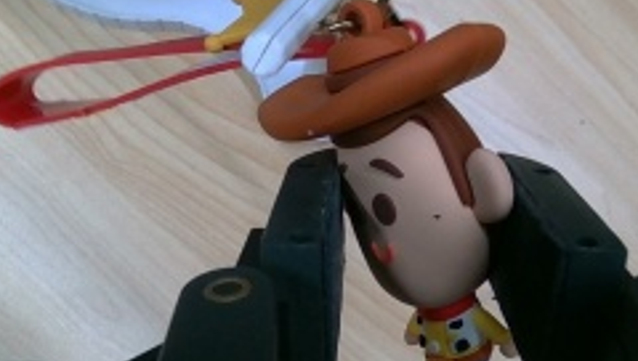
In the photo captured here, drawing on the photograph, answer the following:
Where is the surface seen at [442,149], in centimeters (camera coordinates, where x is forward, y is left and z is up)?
(8.9, -2.0, 0.5)

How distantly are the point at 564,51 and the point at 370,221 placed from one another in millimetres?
286

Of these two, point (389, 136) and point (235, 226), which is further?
point (235, 226)

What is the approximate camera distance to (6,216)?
294 mm

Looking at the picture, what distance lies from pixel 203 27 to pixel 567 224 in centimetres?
25.0

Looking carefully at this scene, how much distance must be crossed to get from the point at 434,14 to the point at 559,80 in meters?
0.085

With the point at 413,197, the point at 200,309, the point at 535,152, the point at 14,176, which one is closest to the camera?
the point at 200,309

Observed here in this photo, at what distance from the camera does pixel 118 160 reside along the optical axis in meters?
0.301

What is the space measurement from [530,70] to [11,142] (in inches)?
10.97

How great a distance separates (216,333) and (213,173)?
246 millimetres

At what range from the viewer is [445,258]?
0.089 meters

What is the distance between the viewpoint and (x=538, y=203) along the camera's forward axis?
0.083 metres

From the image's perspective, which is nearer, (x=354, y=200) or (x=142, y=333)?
(x=354, y=200)

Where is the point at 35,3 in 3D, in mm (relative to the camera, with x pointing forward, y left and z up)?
(300, 140, 88)

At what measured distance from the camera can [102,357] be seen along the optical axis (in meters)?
0.296

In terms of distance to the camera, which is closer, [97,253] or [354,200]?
[354,200]

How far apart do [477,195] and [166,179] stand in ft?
0.779

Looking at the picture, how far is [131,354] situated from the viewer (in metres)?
0.298

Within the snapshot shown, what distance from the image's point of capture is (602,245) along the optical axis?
7.1cm

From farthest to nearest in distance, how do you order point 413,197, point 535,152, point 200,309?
point 535,152
point 413,197
point 200,309

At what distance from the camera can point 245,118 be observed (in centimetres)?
30.9

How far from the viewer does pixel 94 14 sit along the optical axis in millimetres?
289

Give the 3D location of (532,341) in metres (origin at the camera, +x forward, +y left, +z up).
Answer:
(0.079, -0.030, -0.023)
